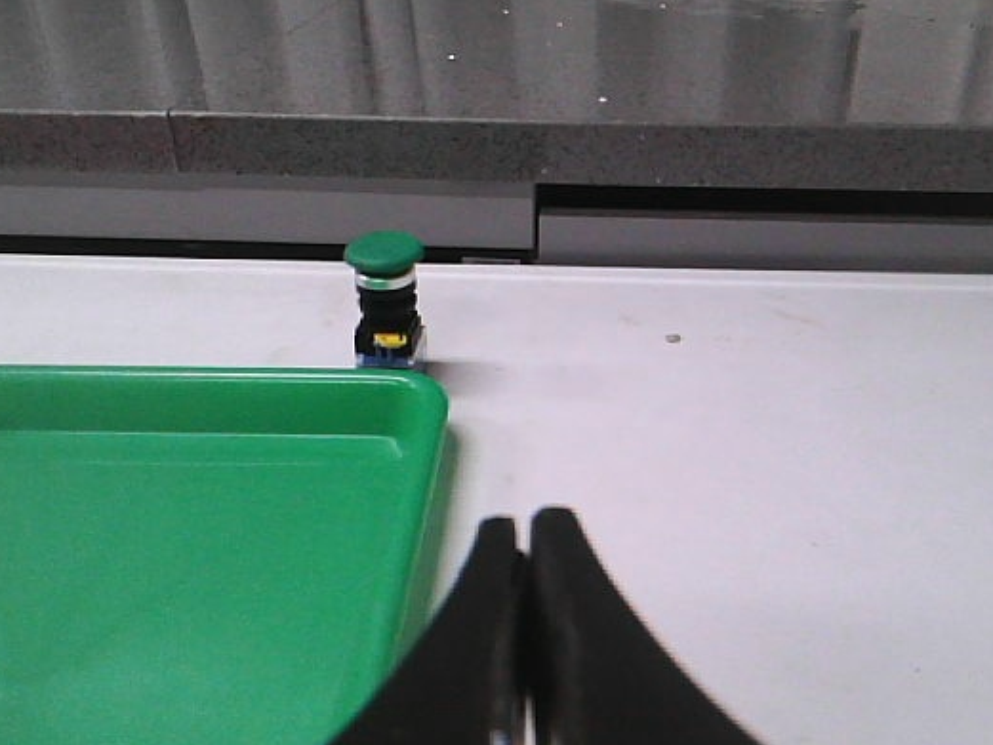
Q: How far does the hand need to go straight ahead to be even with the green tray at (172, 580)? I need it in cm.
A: Around 20.8 cm.
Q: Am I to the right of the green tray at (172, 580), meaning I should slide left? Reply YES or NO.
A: YES.
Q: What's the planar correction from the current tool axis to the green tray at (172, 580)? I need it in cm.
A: Left by 13.6 cm and down by 14.6 cm.
